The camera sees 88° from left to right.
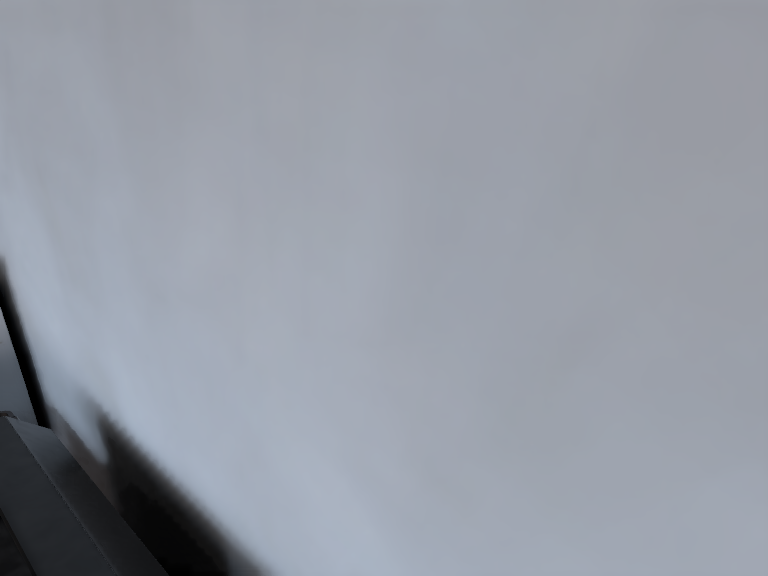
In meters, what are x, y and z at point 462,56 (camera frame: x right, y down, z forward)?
(0.048, -0.143, 0.247)

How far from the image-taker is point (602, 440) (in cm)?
25.9

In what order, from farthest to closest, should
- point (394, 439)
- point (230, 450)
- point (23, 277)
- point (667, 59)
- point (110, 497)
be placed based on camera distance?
point (110, 497), point (23, 277), point (230, 450), point (394, 439), point (667, 59)

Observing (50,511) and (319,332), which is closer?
(319,332)

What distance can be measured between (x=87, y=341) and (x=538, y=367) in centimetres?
96.4

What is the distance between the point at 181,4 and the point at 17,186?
0.775 meters

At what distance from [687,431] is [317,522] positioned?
427 millimetres

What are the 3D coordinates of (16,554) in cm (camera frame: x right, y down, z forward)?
(-51.0, 37.0, 55.5)

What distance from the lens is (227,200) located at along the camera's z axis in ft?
1.413

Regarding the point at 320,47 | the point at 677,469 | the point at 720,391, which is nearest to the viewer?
the point at 720,391

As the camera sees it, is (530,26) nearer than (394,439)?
Yes

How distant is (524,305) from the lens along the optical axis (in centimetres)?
26.6

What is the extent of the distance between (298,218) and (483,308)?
0.628 feet

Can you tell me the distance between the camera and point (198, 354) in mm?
570

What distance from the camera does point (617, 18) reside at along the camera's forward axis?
198 millimetres

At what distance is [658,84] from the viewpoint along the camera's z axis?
0.196m

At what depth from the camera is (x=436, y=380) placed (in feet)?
1.071

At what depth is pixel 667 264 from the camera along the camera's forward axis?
0.698 feet

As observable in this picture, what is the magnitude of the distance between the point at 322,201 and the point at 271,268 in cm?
10.8

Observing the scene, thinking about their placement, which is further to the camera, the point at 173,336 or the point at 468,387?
the point at 173,336

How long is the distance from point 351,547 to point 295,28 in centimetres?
53.2

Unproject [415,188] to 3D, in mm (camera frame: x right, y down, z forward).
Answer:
(23, -72, 291)

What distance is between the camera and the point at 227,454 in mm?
601
